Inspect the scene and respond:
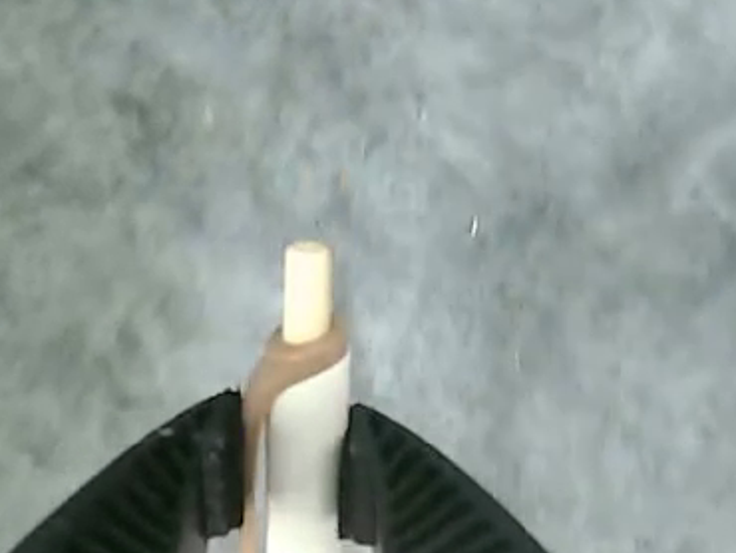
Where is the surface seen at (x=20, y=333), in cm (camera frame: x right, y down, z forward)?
(-7.0, 1.1, 18.0)

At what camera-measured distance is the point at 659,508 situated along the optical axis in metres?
0.20

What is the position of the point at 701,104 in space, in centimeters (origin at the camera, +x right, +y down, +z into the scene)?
(5.8, -3.0, 15.8)

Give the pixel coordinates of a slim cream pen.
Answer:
(305, 285)

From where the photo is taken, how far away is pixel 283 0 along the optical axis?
0.492 ft

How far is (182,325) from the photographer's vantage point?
0.18 meters

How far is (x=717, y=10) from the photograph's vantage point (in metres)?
0.15

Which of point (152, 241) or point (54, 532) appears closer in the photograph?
point (54, 532)

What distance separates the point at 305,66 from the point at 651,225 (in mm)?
71

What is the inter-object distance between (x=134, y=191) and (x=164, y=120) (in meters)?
0.01

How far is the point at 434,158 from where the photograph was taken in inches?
6.42

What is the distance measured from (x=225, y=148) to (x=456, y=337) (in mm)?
59

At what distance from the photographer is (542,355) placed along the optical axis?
0.600 ft

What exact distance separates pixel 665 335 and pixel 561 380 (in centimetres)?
2.2

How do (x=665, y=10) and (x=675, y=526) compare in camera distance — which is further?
(x=675, y=526)

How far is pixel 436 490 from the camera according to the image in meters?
0.11

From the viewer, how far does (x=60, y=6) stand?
0.494 feet

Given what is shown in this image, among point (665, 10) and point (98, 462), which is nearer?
point (665, 10)
